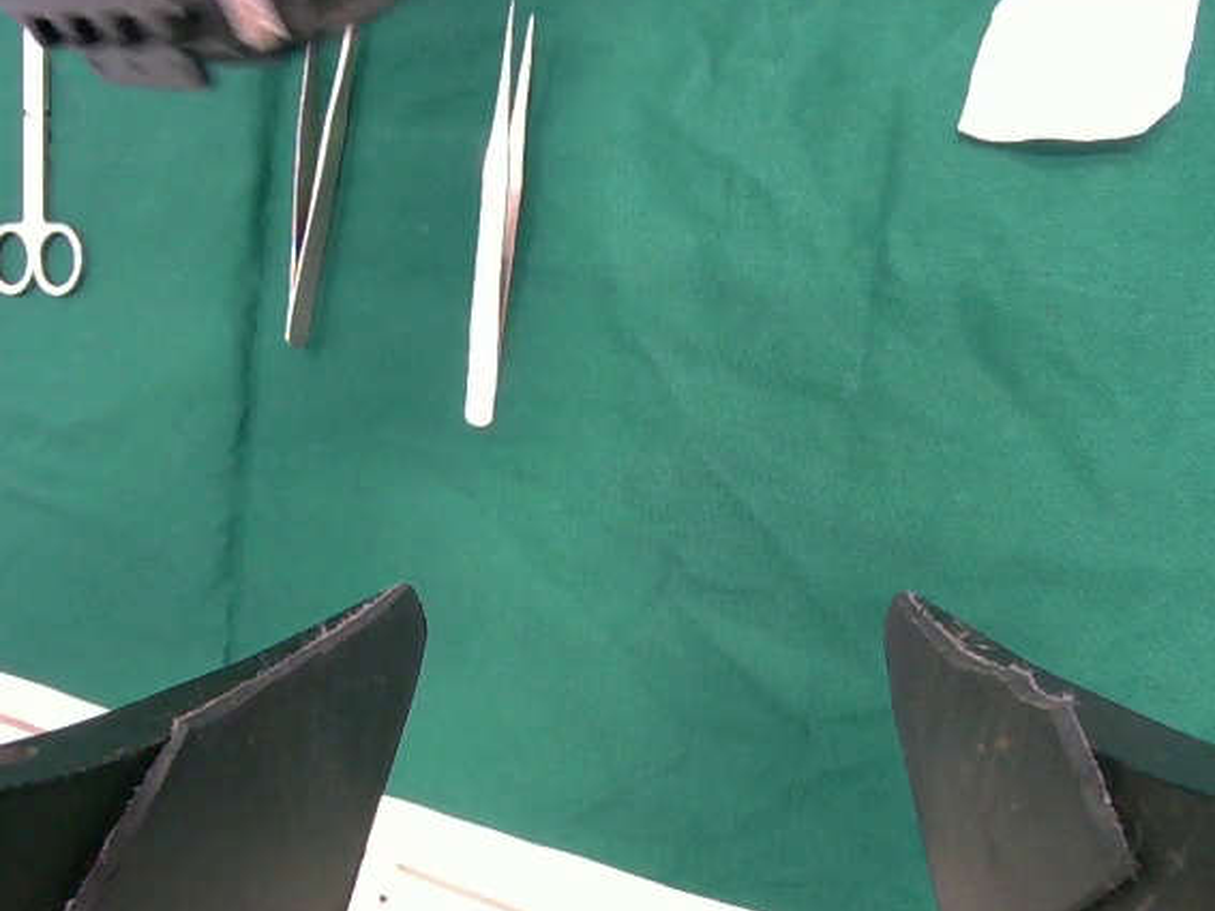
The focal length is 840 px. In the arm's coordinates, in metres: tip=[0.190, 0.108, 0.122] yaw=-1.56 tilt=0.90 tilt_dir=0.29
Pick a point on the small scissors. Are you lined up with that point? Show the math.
Small scissors: pixel (31, 230)
Spot straight below the gripper: (784, 561)
Offset right in the image ≈ -0.316 m
Offset up in the image ≈ 0.125 m
Image right, in the arm's axes = (cos(yaw), sin(yaw)) = (cos(-1.56), sin(-1.56)) = (0.011, -1.000)
Image up, in the arm's axes = (-sin(yaw), cos(yaw)) = (1.000, 0.011)
Move = offset right × image right + offset up × image up = -0.316 × (0.011, -1.000) + 0.125 × (1.000, 0.011) = (0.122, 0.317) m
Target = tip + move = (0.190, 0.108) + (0.122, 0.317) = (0.312, 0.425) m
Length of the move = √(0.122² + 0.317²) = 0.340 m
Lined up (within 0.02 m)? 0.340 ≥ 0.02, so no
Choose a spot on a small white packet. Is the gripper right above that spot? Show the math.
Small white packet: pixel (1078, 65)
Spot straight below the gripper: (784, 561)
Offset right in the image ≈ 0.078 m
Offset up in the image ≈ 0.133 m
Image right, in the arm's axes = (cos(yaw), sin(yaw)) = (cos(-1.56), sin(-1.56)) = (0.011, -1.000)
Image up, in the arm's axes = (-sin(yaw), cos(yaw)) = (1.000, 0.011)
Move = offset right × image right + offset up × image up = 0.078 × (0.011, -1.000) + 0.133 × (1.000, 0.011) = (0.134, -0.077) m
Target = tip + move = (0.190, 0.108) + (0.134, -0.077) = (0.324, 0.031) m
Length of the move = √(0.134² + (-0.077)²) = 0.155 m
Lined up (within 0.02 m)? 0.155 ≥ 0.02, so no
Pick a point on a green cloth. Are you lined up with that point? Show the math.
Green cloth: pixel (845, 354)
Spot straight below the gripper: (784, 561)
Offset right in the image ≈ 0.018 m
Offset up in the image ≈ 0.061 m
Image right, in the arm's axes = (cos(yaw), sin(yaw)) = (cos(-1.56), sin(-1.56)) = (0.011, -1.000)
Image up, in the arm's axes = (-sin(yaw), cos(yaw)) = (1.000, 0.011)
Move = offset right × image right + offset up × image up = 0.018 × (0.011, -1.000) + 0.061 × (1.000, 0.011) = (0.061, -0.017) m
Target = tip + move = (0.190, 0.108) + (0.061, -0.017) = (0.251, 0.091) m
Length of the move = √(0.061² + (-0.017)²) = 0.063 m
Lined up (within 0.02 m)? 0.063 ≥ 0.02, so no
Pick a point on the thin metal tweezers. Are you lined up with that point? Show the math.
Thin metal tweezers: pixel (316, 140)
Spot straight below the gripper: (784, 561)
Offset right in the image ≈ -0.170 m
Offset up in the image ≈ 0.145 m
Image right, in the arm's axes = (cos(yaw), sin(yaw)) = (cos(-1.56), sin(-1.56)) = (0.011, -1.000)
Image up, in the arm's axes = (-sin(yaw), cos(yaw)) = (1.000, 0.011)
Move = offset right × image right + offset up × image up = -0.170 × (0.011, -1.000) + 0.145 × (1.000, 0.011) = (0.143, 0.172) m
Target = tip + move = (0.190, 0.108) + (0.143, 0.172) = (0.333, 0.280) m
Length of the move = √(0.143² + 0.172²) = 0.224 m
Lined up (within 0.02 m)? 0.224 ≥ 0.02, so no
